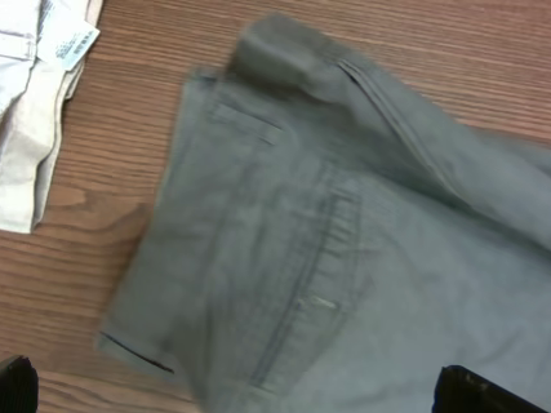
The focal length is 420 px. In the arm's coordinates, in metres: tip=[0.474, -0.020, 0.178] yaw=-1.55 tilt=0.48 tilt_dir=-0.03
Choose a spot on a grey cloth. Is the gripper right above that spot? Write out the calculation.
Grey cloth: at (381, 245)
Where the gripper would land: (228, 289)
Gap right in the picture ≈ 0.103 m
Gap up in the picture ≈ 0.030 m
Picture right, in the arm's axes = (cos(yaw), sin(yaw)) = (cos(-1.55), sin(-1.55)) = (0.021, -1.000)
Picture up, in the arm's axes = (-sin(yaw), cos(yaw)) = (1.000, 0.021)
Move = gap right * picture right + gap up * picture up = 0.103 * (0.021, -1.000) + 0.030 * (1.000, 0.021) = (0.032, -0.102) m
New position = tip + move = (0.474, -0.020) + (0.032, -0.102) = (0.506, -0.122) m
Length of the move = sqrt(0.032^2 + (-0.102)^2) = 0.107 m
Lined up (within 0.02 m)? 0.107 >= 0.02, so no
